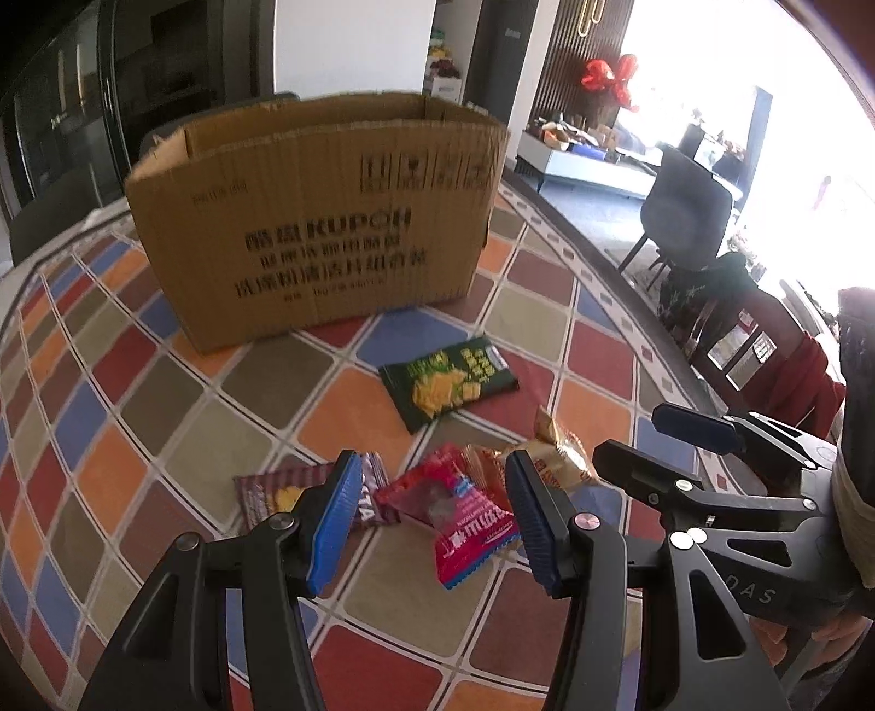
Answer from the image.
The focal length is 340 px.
Guess the length of the small green packet at (430, 386). Roughly is fine.
3 inches
Please compute the straight-line distance between the cardboard box at (278, 215) and the small green packet at (430, 386). Roughly is fine.
6 inches
Is the small green packet at (430, 386) or the cardboard box at (278, 215) the nearer one?
the cardboard box
